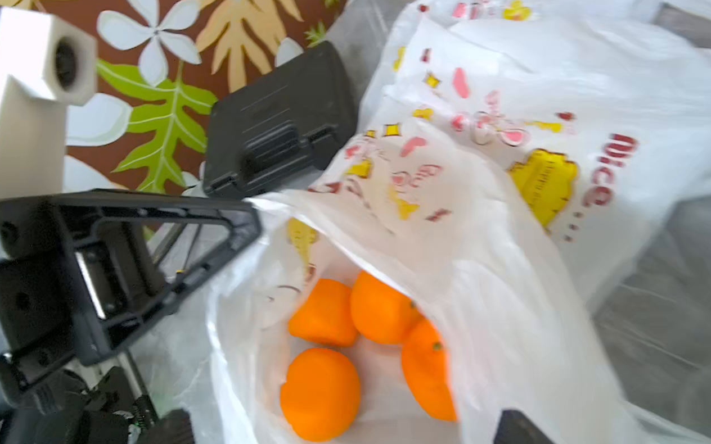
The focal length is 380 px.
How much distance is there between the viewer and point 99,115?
0.551 meters

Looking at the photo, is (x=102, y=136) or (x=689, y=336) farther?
(x=102, y=136)

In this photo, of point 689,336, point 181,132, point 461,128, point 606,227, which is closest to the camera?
point 689,336

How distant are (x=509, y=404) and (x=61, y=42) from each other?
231mm

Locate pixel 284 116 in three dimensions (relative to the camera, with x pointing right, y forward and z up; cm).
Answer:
(-10.0, 52.2, 13.8)

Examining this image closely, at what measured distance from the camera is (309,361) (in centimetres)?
34.7

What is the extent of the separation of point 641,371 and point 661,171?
0.146 m

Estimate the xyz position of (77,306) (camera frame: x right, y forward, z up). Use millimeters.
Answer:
(-112, 148, -32)

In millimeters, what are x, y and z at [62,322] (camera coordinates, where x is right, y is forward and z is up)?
(-116, 146, -37)

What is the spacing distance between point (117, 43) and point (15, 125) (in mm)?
482

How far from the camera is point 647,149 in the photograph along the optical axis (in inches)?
12.57

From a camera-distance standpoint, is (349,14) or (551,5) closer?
(551,5)

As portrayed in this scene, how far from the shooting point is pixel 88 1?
49.0cm

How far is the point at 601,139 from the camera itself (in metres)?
0.349

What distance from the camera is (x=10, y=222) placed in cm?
12.6

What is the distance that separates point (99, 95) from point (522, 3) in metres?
0.596

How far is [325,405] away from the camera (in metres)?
0.327

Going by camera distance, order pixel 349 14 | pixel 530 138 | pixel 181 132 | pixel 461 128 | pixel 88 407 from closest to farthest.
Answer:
1. pixel 530 138
2. pixel 461 128
3. pixel 88 407
4. pixel 181 132
5. pixel 349 14

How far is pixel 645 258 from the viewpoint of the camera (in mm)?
331

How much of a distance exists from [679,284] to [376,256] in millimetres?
280

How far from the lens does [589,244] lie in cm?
33.8

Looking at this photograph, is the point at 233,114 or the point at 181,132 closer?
the point at 233,114

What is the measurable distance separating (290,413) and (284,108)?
0.367m
